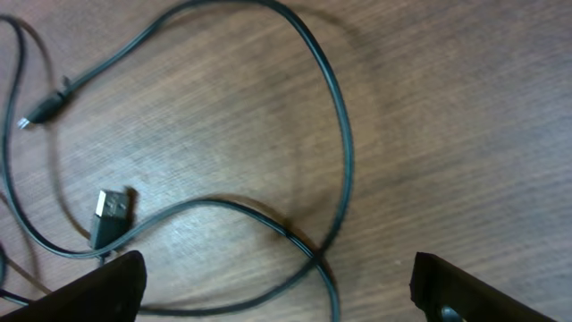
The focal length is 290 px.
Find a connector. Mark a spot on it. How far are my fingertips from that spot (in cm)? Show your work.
Where the fingertips would meet: pixel (282, 267), depth ≈ 9.5 cm
Connector: pixel (110, 224), depth ≈ 14.9 cm
Ahead = object depth - fingertip depth = 14.9 - 9.5 = 5.4 cm
Right of the fingertips ≈ -8.9 cm
Down from the fingertips ≈ -0.2 cm
Total distance = √(ahead² + right² + down²) = √(5.4² + (-8.9)² + (-0.2)²) = 10.4 cm
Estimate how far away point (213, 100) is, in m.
0.14
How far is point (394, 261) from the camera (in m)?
0.12
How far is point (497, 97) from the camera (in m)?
0.12
